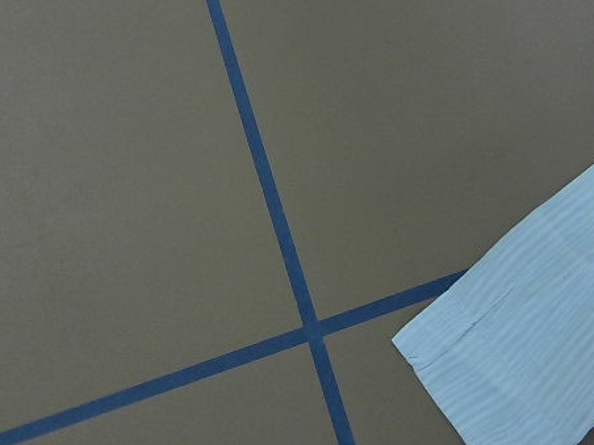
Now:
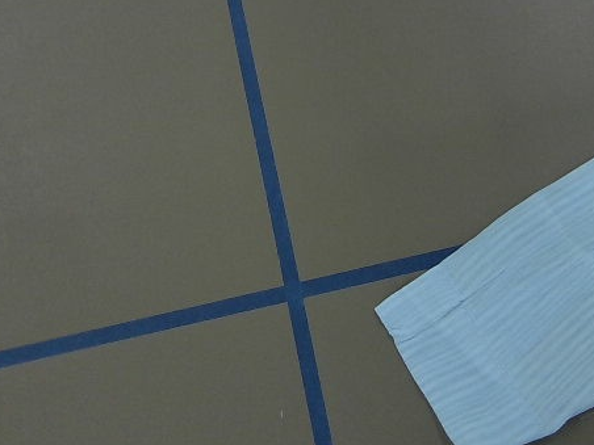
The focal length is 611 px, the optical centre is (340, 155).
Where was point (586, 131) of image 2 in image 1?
[577, 145]
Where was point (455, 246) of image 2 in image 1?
[463, 270]
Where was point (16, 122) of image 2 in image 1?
[41, 199]
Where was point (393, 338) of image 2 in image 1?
[412, 366]
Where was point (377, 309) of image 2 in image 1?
[394, 339]
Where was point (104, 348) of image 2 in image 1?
[141, 403]
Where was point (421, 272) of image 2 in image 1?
[432, 299]
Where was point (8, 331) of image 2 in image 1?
[52, 396]
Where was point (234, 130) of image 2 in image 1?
[242, 183]
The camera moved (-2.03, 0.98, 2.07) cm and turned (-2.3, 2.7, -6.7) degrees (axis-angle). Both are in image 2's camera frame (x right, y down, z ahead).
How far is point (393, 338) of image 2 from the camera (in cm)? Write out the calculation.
Same point in image 1: (412, 366)
Lens distortion: small
With the camera's turn undone = (412, 366) rotated by (2.3, -2.7, 6.7) degrees = (359, 343)
Parallax in x = 359 - 393 = -34 px
Pixels from centre = 359 - 340 = 19 px
Depth = (focal length · move right - pixels from centre · move ahead) / parallax = (611 · (-2.03) - 19 · 2.07) / (-34) = (-1240.33 - 39.33) / (-34) = -1279.66 / (-34) = 37.6 cm
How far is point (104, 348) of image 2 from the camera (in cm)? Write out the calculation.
Same point in image 1: (141, 403)
Lens distortion: small
With the camera's turn undone = (141, 403) rotated by (2.3, -2.7, 6.7) degrees = (85, 353)
Parallax in x = 85 - 104 = -19 px
Pixels from centre = 85 - 340 = -255 px
Depth = (focal length · move right - pixels from centre · move ahead) / parallax = (611 · (-2.03) - (-255) · 2.07) / (-19) = (-1240.33 - (-527.85)) / (-19) = -712.48 / (-19) = 37.5 cm
